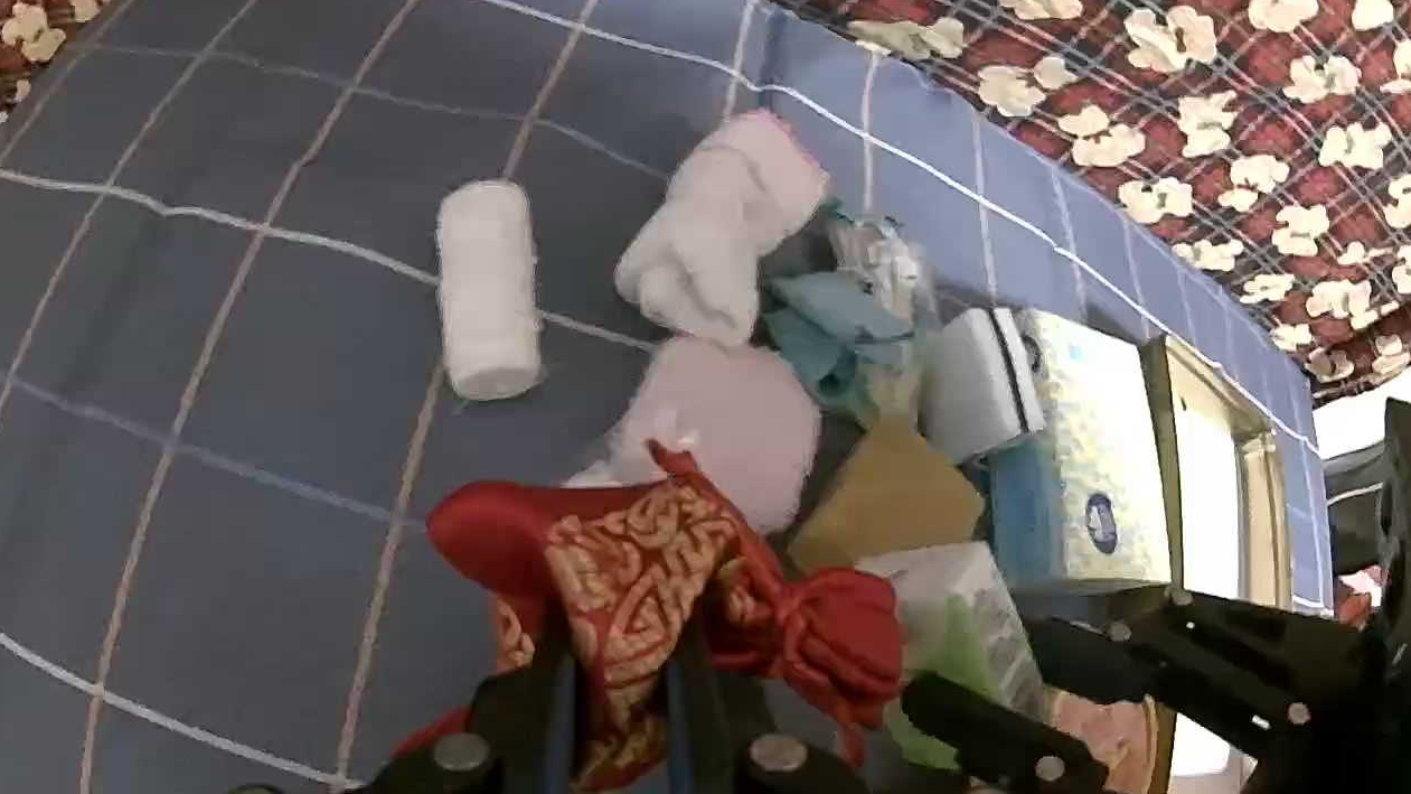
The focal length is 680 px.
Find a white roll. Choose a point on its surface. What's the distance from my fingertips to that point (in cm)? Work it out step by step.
Where the fingertips would meet: pixel (619, 625), depth ≈ 13.1 cm
White roll: pixel (481, 226), depth ≈ 23.8 cm
Forward = object depth − fingertip depth = 23.8 − 13.1 = 10.7 cm
Right of the fingertips ≈ -5.1 cm
Down from the fingertips ≈ -11.6 cm
Straight-line distance = √(forward² + right² + down²) = √(10.7² + (-5.1)² + (-11.6)²) = 16.6 cm
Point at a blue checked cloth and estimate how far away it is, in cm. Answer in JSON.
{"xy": [133, 570], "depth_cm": 19.1}
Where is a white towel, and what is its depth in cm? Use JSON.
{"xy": [749, 186], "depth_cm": 24.9}
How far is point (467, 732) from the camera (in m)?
0.082
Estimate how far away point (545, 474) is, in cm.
24.4
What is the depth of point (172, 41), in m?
0.255
